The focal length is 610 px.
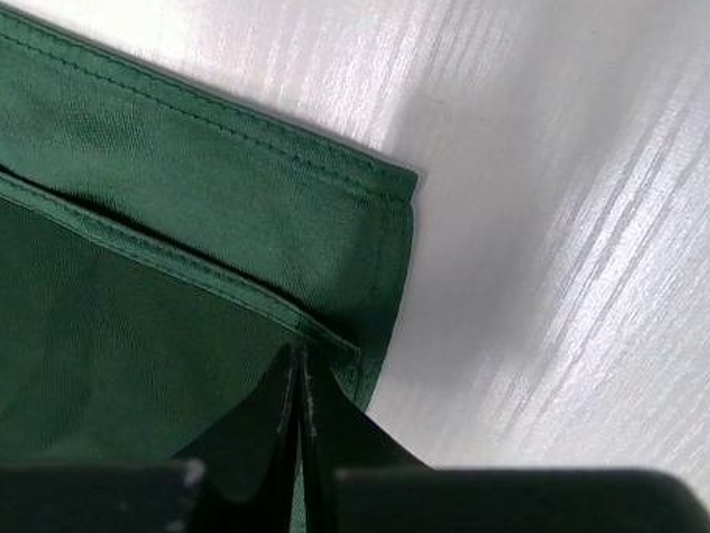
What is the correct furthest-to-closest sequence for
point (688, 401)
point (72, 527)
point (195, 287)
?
1. point (195, 287)
2. point (688, 401)
3. point (72, 527)

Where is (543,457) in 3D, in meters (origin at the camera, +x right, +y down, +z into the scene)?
(0.046, 0.047, 0.151)

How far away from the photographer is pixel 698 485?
144mm

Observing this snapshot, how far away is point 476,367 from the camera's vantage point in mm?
146

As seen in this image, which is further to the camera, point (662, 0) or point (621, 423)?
point (621, 423)

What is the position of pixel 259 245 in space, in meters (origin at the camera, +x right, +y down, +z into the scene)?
(-0.023, -0.005, 0.148)

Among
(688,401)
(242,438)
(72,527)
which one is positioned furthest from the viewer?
(688,401)

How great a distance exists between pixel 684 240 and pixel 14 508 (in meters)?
0.127

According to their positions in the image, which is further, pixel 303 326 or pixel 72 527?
pixel 303 326

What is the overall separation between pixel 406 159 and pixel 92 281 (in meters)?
0.095

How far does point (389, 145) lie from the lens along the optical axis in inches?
5.18

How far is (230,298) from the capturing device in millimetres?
156

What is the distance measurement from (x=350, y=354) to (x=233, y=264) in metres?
0.037

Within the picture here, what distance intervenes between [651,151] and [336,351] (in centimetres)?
8.1

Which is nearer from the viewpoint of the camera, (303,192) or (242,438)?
(242,438)

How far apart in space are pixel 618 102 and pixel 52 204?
0.447 feet

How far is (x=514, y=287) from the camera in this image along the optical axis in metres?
0.137

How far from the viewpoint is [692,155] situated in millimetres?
119

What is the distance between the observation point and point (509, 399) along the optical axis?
14.7 cm

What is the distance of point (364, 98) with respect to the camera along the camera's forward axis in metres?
0.129

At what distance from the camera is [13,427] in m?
0.198

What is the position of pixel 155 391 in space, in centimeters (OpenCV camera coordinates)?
(-5.9, 3.7, 17.6)

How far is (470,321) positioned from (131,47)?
0.100 metres
